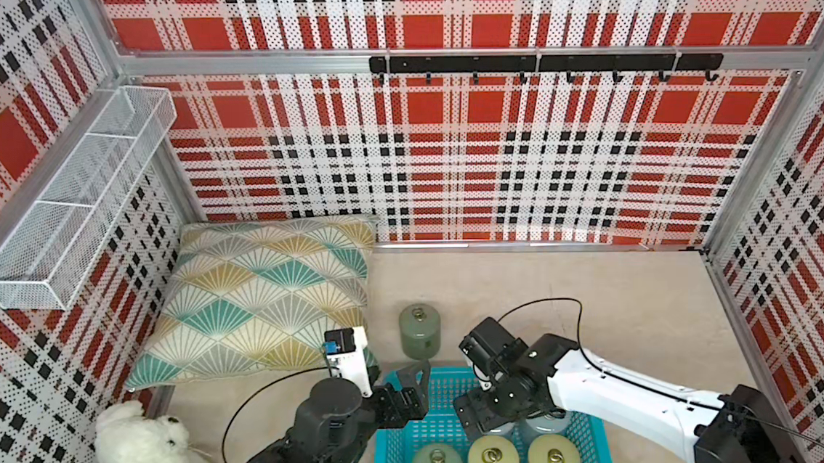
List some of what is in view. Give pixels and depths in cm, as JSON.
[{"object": "geometric fan pattern pillow", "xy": [248, 299], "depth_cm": 93.4}]
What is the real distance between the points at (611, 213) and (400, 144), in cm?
51.2
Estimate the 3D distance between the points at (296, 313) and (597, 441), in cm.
54.0
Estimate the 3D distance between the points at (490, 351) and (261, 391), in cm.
29.7
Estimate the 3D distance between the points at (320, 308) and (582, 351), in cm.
49.6
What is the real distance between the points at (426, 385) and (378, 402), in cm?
7.5
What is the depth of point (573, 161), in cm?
112.5
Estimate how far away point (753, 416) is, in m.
0.484
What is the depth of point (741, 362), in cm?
105.1
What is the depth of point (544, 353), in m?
0.643
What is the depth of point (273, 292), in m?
0.939
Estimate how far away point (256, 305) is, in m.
0.929
